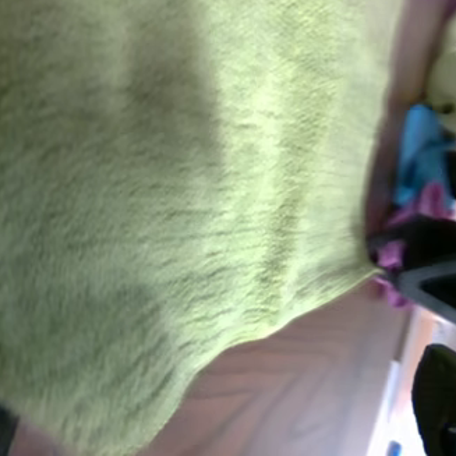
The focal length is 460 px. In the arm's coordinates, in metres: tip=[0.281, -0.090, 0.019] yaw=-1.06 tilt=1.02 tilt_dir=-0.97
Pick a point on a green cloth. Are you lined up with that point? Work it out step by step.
Green cloth: pixel (179, 73)
Spot straight below the gripper: (93, 315)
Offset right in the picture: about 0.041 m
Offset up in the picture: about 0.054 m
Picture right, in the arm's axes = (cos(yaw), sin(yaw)) = (cos(-1.06), sin(-1.06)) = (0.489, -0.872)
Picture up, in the arm's axes = (-sin(yaw), cos(yaw)) = (0.872, 0.489)
Move = offset right * picture right + offset up * picture up = 0.041 * (0.489, -0.872) + 0.054 * (0.872, 0.489) = (0.067, -0.009) m
New position = tip + move = (0.281, -0.090) + (0.067, -0.009) = (0.348, -0.099) m
Distance to move = sqrt(0.067^2 + (-0.009)^2) = 0.068 m
Lined up (within 0.02 m)? 0.068 >= 0.02, so no
